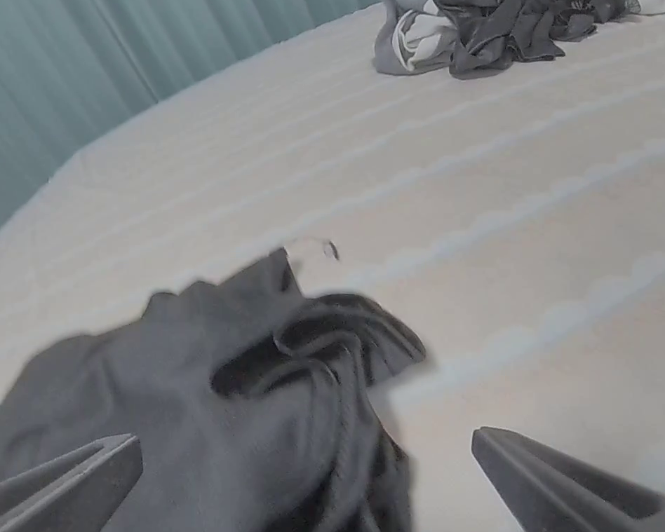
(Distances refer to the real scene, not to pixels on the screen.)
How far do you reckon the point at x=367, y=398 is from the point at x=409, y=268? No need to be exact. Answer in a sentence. The straight-line distance between the point at x=367, y=398 and the point at x=409, y=268 is 81mm.
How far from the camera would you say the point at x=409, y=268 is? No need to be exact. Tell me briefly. From the lens, the point at x=409, y=268 is about 212mm away.
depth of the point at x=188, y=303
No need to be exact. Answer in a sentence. From the viewpoint of this photo, the point at x=188, y=303 is 222mm away.
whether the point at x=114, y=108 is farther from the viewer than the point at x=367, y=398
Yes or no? yes
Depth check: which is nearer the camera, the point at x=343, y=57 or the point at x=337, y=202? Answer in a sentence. Between the point at x=343, y=57 and the point at x=337, y=202, the one closer to the camera is the point at x=337, y=202.
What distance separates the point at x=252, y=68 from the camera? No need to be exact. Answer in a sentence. Seen from the camera, the point at x=252, y=68 lies at a depth of 908mm.
